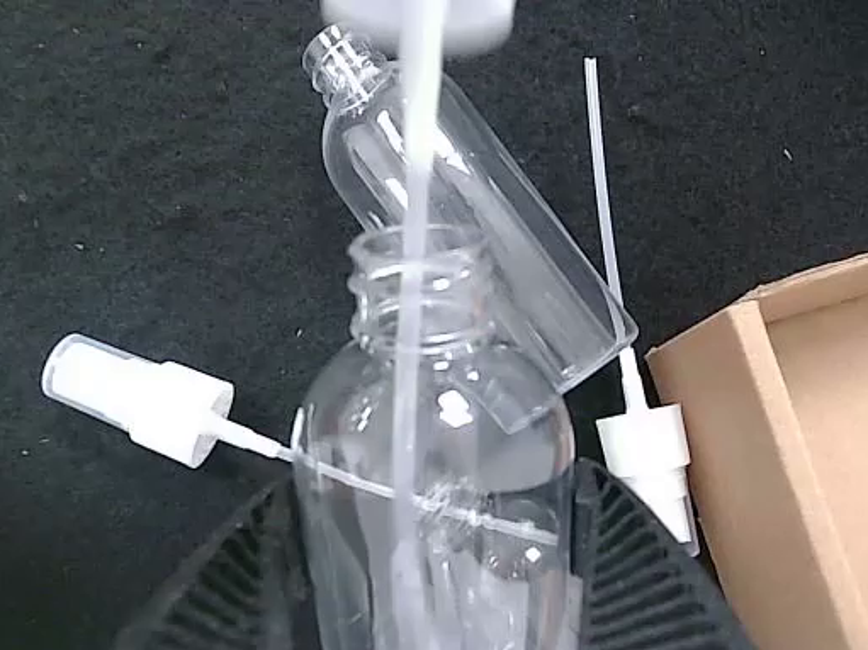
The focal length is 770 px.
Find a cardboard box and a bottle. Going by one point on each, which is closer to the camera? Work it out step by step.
Cardboard box: at (846, 437), depth ≈ 22.9 cm
Bottle: at (447, 645), depth ≈ 11.8 cm
Depths: 11.8 < 22.9
Closer: bottle
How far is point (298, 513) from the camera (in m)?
0.125
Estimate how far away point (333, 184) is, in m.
0.222
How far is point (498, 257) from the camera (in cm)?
19.1
